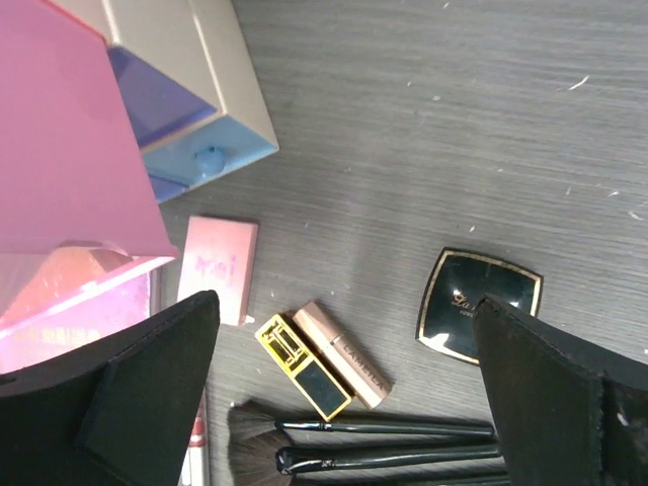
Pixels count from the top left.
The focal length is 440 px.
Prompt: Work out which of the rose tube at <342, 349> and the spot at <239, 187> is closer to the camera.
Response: The rose tube at <342, 349> is nearer the lens.

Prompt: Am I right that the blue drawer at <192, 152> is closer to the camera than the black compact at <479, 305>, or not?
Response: No

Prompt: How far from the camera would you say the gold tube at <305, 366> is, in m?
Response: That's 0.285 m.

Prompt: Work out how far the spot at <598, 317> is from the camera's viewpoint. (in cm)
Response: Close to 25.4 cm.

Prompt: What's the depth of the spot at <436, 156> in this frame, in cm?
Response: Maybe 28.8 cm.

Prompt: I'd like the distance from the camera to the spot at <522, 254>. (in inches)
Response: I'd estimate 10.6 in.

